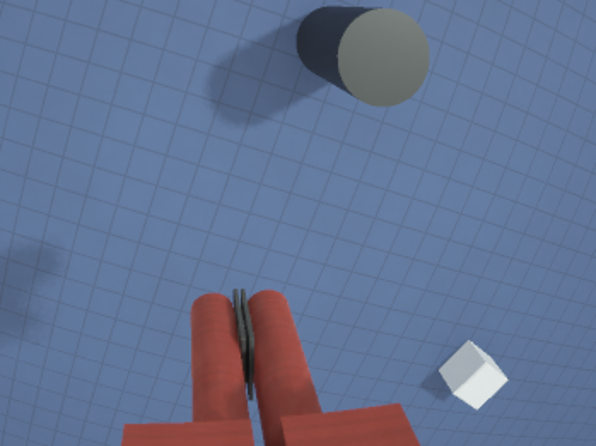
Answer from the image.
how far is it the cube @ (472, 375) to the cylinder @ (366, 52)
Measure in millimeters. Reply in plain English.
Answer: Estimated: 230 mm.
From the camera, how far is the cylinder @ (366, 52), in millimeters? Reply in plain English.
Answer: I'd say 199 mm.
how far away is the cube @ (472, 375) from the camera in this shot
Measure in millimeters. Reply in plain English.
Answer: I'd estimate 342 mm.
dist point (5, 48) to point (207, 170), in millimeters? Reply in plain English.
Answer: About 122 mm, straight-line.
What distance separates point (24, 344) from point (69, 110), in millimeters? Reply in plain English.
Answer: About 149 mm.
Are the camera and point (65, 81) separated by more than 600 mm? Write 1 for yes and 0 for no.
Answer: 0
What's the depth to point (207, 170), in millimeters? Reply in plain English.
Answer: Its depth is about 288 mm.
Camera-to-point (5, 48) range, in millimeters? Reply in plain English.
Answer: 245 mm from the camera.
